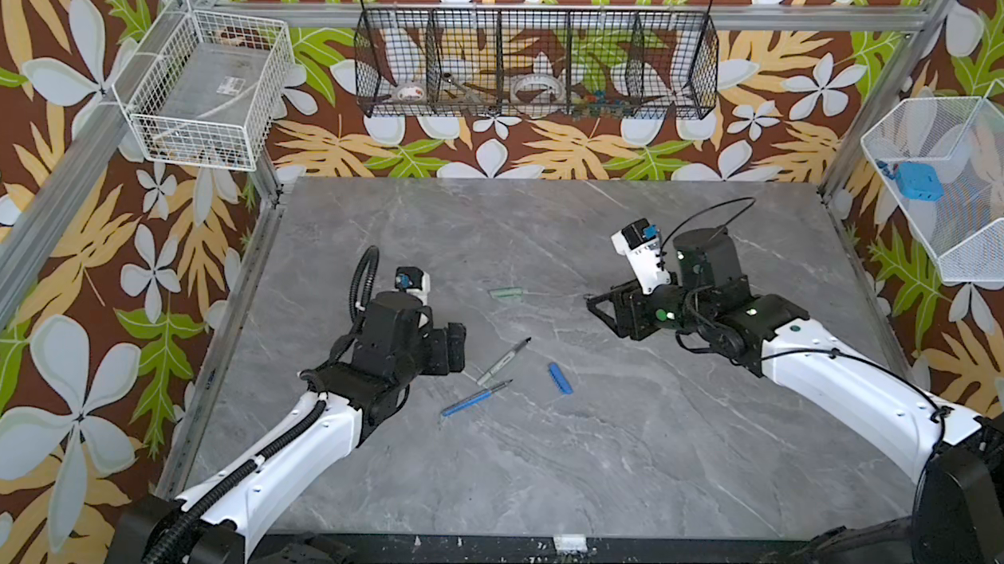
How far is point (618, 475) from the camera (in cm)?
86.4
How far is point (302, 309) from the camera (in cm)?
104.7
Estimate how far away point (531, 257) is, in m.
1.12
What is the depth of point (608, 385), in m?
0.95
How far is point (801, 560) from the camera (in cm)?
66.7
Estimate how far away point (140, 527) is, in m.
0.42
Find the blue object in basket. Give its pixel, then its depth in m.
(915, 181), 0.870 m
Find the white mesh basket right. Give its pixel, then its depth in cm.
(982, 179), 84.9 cm
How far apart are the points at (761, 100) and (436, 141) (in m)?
0.64
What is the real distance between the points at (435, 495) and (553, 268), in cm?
45.0
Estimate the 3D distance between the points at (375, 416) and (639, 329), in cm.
33.8
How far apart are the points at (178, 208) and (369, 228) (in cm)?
33.6
